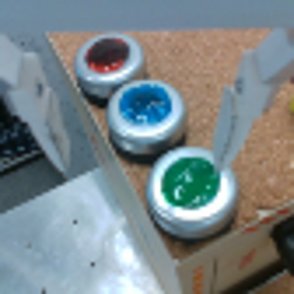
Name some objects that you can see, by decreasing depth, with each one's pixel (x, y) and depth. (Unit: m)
black keyboard: [19, 145], 1.725 m
cork-topped box: [197, 64], 0.383 m
red push button: [110, 54], 0.345 m
blue push button: [145, 103], 0.309 m
green push button: [190, 183], 0.265 m

